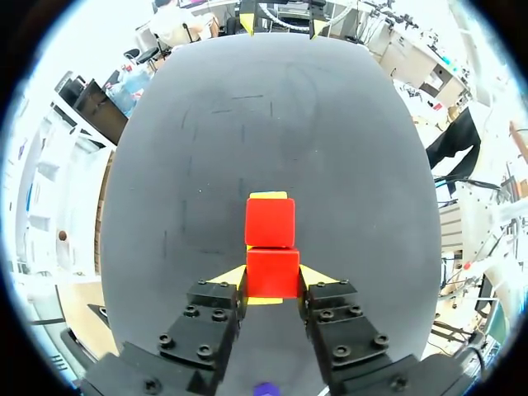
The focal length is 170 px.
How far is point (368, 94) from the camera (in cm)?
29.3
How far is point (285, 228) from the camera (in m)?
0.10
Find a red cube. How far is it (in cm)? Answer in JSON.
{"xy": [270, 218], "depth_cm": 9.8}
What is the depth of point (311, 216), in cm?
22.9
